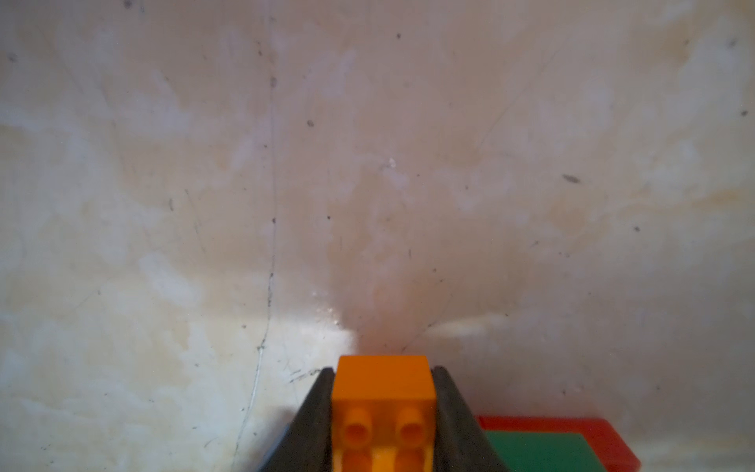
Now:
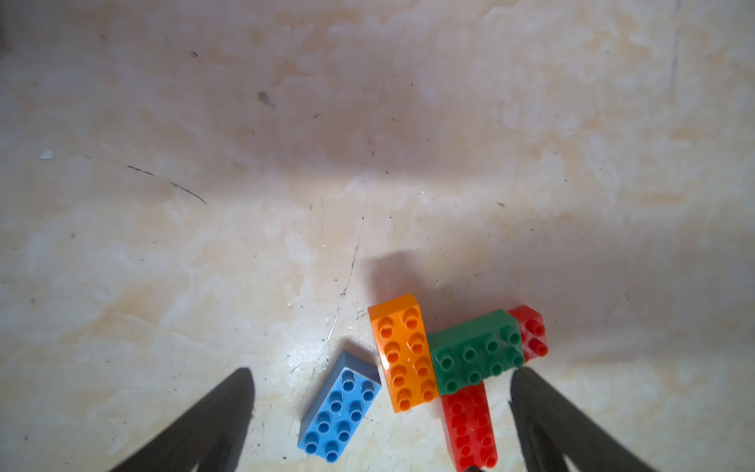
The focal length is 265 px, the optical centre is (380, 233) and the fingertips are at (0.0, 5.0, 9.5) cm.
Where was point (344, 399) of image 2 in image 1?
out of view
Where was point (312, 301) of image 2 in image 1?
[211, 357]
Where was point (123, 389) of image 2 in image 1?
out of view
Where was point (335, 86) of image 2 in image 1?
out of view
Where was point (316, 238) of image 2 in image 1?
[194, 261]
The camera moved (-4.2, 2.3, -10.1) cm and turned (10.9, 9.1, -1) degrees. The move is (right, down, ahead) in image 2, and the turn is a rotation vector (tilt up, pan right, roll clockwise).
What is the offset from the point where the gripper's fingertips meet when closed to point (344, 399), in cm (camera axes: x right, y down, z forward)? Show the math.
Same point in image 1: out of view, so can't triangulate
Depth by eye ≈ 18.4 cm
Right of the camera ≈ -2.5 cm
Down from the camera ≈ 10.8 cm
Offset = (right, down, depth) - fingertips = (-2.5, 10.8, 18.4) - (0.0, 5.0, 9.5) = (-2.5, 5.8, 8.9) cm
Would the fingertips close on that exact spot? no
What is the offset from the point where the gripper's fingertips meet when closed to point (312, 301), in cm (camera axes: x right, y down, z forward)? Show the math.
Same point in image 1: (211, 357)
Lens distortion: small
Without the rotation = (211, 357) rotated by (-10.9, -9.1, 1) degrees = (112, 445)
Parallax in x = 112 - 312 = -200 px
Pixels from centre = 112 - 380 = -268 px
Depth = (focal length · move right - pixels from centre · move ahead) / parallax = (265 · (-4.2) - (-268) · (-10.1)) / (-200) = (-1113 - 2706.8) / (-200) = -3819.8 / (-200) = 19.1 cm
Right of the camera ≈ -4.9 cm
Down from the camera ≈ 4.6 cm
Offset = (right, down, depth) - fingertips = (-4.9, 4.6, 19.1) - (0.0, 5.0, 9.5) = (-4.9, -0.4, 9.6) cm
Would the fingertips close on that exact spot? no
